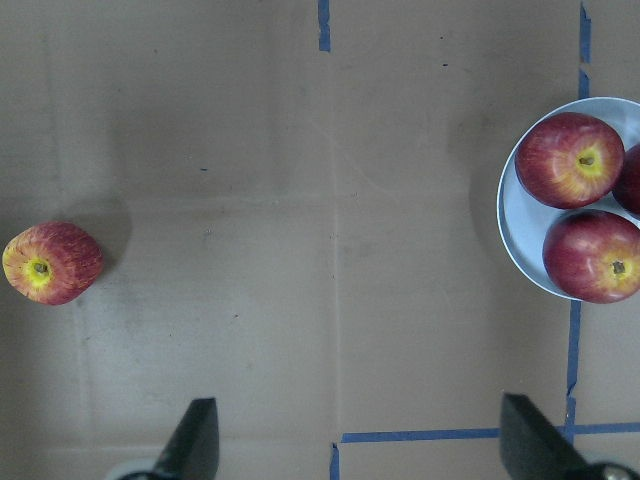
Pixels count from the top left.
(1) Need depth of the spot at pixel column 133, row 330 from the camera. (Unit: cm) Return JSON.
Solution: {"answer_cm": 44.8}
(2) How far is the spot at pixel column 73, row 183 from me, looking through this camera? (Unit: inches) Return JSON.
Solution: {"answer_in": 16.9}
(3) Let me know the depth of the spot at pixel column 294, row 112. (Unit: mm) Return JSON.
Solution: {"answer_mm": 422}
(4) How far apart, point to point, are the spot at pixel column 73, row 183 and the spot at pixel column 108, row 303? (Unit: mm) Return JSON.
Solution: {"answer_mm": 117}
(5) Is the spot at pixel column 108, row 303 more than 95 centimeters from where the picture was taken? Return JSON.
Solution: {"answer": false}
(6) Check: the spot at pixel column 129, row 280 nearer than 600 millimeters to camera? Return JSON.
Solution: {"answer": true}
